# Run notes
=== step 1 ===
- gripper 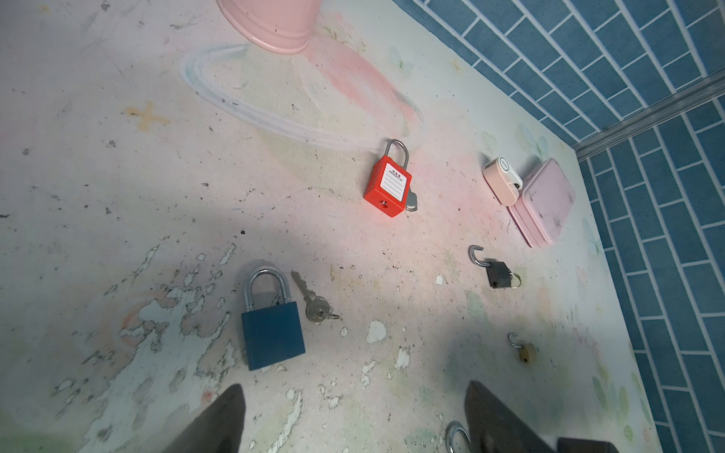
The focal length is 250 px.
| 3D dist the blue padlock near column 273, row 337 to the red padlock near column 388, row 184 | 16.6 cm |
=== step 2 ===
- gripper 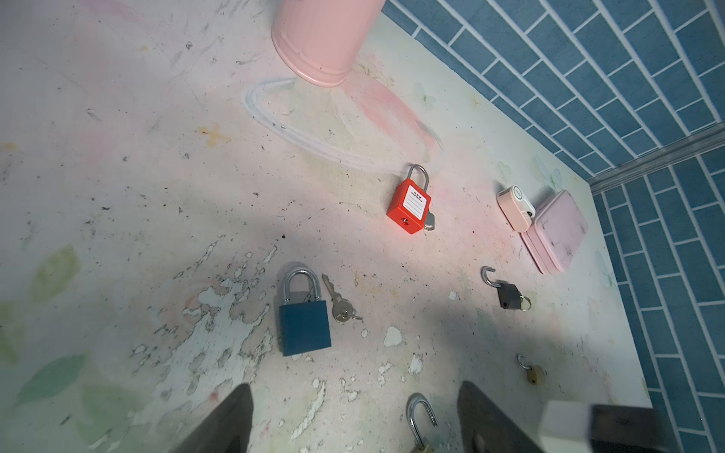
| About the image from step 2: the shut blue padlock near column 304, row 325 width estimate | 3.8 cm |
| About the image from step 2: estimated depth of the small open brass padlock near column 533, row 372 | 32.2 cm |
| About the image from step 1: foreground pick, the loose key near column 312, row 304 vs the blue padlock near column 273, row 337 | The blue padlock |
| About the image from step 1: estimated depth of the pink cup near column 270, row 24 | 22.8 cm |
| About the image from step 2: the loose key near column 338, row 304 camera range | 22.6 cm |
